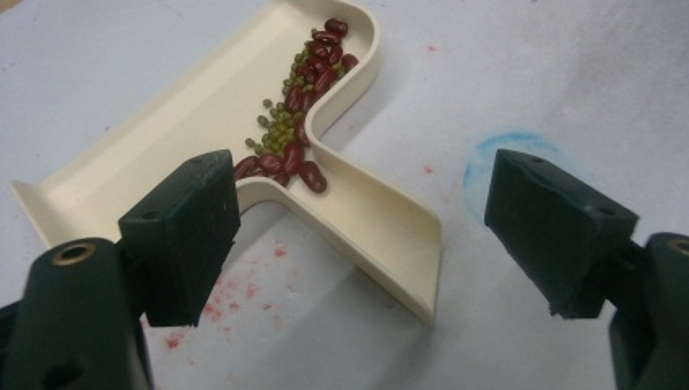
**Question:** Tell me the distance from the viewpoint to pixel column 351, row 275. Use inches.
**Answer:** Roughly 5.1 in.

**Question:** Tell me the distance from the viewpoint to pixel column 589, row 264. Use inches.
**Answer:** Roughly 2.8 in.

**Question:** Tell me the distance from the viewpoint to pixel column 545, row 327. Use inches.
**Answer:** Roughly 4.4 in.

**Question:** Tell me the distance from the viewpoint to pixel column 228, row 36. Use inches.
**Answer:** Roughly 8.5 in.

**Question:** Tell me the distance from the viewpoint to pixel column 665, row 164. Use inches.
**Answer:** Roughly 5.1 in.

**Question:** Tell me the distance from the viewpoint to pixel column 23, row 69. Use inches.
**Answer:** Roughly 9.4 in.

